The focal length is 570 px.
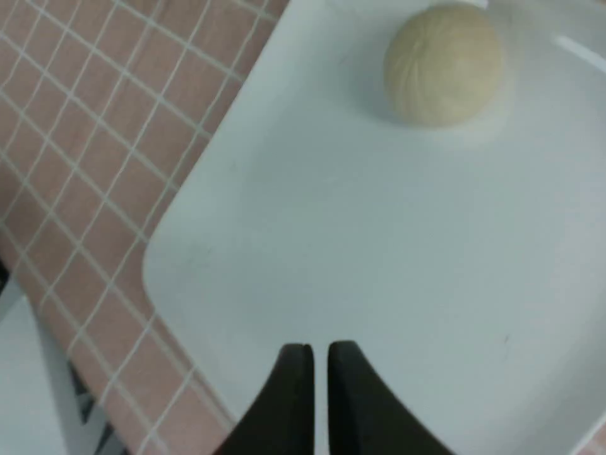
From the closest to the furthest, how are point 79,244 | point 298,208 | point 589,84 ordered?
point 589,84 < point 298,208 < point 79,244

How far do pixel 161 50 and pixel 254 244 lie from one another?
18.3cm

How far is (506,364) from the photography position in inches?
10.59

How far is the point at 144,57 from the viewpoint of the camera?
446 mm

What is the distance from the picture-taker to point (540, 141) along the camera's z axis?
27.5cm

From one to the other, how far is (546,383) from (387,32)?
7.96 inches

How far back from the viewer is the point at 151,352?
389 millimetres

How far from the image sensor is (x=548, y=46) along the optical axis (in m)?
0.276

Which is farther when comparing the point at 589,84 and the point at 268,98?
the point at 268,98

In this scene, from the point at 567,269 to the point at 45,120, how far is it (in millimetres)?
433

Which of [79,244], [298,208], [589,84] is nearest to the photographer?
[589,84]

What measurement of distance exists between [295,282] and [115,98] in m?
0.231

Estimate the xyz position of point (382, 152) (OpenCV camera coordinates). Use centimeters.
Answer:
(4.4, -4.2, 32.0)

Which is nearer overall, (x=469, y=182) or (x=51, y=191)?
(x=469, y=182)

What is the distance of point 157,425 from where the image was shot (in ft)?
1.234

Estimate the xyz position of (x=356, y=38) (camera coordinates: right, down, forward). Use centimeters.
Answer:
(3.1, -11.1, 34.0)

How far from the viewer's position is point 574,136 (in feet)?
0.874

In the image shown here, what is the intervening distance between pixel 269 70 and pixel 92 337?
23.4 cm

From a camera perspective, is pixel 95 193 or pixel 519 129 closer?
pixel 519 129

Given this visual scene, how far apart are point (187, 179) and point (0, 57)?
301mm

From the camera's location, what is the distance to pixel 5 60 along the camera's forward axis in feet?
1.796

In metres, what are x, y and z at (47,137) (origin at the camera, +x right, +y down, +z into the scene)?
(-0.223, -0.078, 0.493)

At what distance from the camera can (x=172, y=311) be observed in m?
0.380
